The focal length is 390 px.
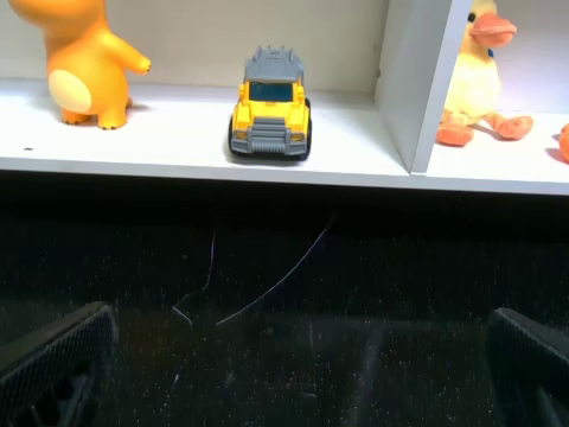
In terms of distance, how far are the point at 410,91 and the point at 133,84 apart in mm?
316

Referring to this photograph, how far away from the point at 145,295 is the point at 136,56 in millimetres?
203

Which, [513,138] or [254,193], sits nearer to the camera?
[513,138]

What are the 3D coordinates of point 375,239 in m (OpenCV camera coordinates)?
(0.089, 0.025, 0.378)

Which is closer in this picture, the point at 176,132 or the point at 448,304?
the point at 448,304

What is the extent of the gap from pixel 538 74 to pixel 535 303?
0.800 ft

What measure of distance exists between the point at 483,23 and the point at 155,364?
0.372m

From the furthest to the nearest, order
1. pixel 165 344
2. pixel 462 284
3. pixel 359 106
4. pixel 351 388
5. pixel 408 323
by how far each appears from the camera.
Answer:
pixel 359 106, pixel 462 284, pixel 408 323, pixel 165 344, pixel 351 388

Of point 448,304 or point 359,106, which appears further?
point 359,106

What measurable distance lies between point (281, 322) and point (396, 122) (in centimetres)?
19.5

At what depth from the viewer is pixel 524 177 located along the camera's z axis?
29.7 cm

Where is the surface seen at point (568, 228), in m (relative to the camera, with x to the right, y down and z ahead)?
(0.298, 0.016, 0.407)

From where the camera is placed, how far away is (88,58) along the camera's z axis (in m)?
0.305

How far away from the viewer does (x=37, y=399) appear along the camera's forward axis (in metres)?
0.073

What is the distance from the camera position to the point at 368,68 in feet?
1.433

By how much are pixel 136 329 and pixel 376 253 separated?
216mm

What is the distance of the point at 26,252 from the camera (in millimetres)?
342

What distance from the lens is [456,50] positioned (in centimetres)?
24.5

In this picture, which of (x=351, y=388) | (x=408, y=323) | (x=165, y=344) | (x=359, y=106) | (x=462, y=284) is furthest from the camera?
(x=359, y=106)

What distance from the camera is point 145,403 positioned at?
232 millimetres

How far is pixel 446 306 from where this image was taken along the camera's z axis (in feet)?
1.011

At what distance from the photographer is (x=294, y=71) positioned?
27.9 centimetres

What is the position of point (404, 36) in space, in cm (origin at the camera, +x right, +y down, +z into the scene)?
(10.0, -14.8, 32.1)
